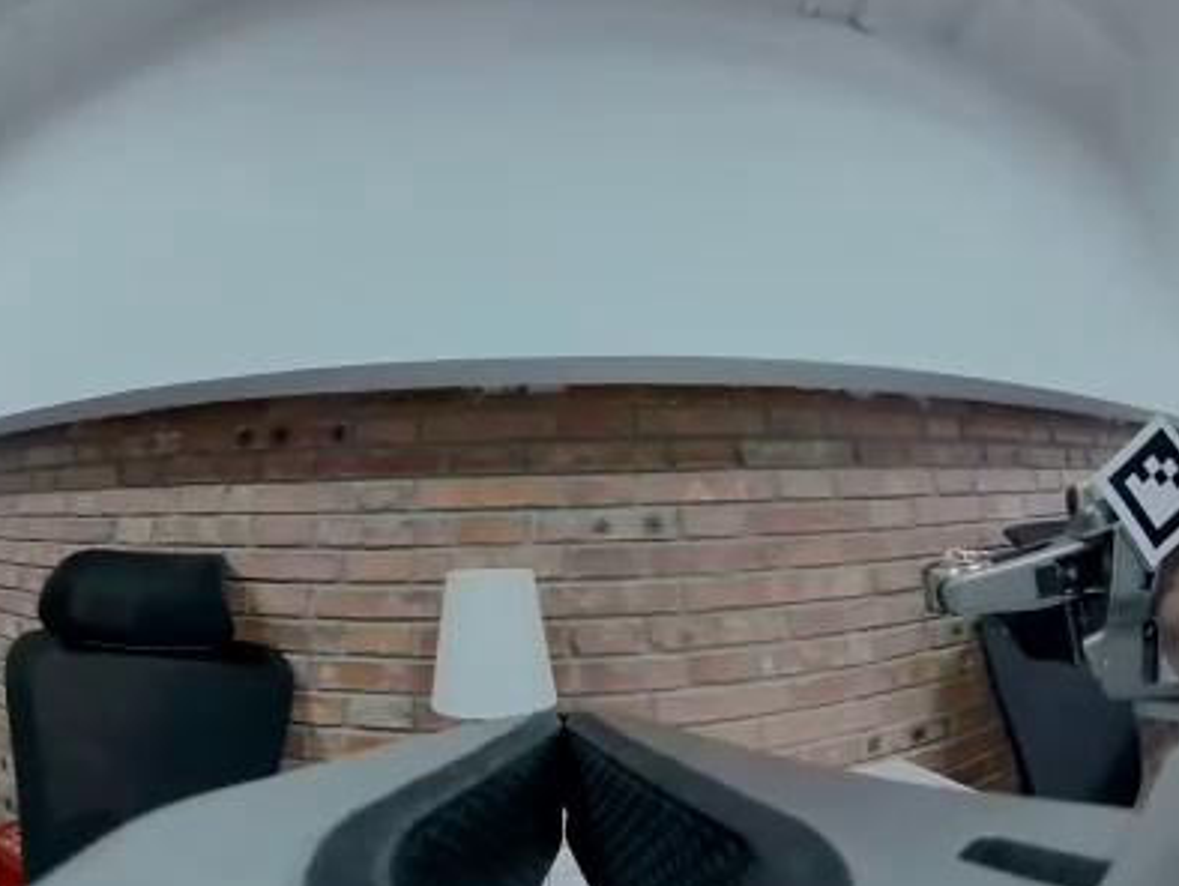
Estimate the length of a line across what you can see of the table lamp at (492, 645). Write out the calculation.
Physical size ≈ 12.6 cm
Opposite edges: (441, 645), (546, 645)
Apparent size = 546 - 441 = 105 px
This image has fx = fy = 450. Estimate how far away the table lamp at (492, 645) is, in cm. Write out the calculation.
Depth = focal length · physical size / apparent size = 450 · 12.6 / 105 = 54.0 cm
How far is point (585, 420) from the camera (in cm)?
76.5
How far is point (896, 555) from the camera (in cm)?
72.1
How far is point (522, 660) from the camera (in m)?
0.513
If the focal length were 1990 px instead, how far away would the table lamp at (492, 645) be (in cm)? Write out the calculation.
Depth = focal length · physical size / apparent size = 1990 · 12.6 / 105 = 238.8 cm
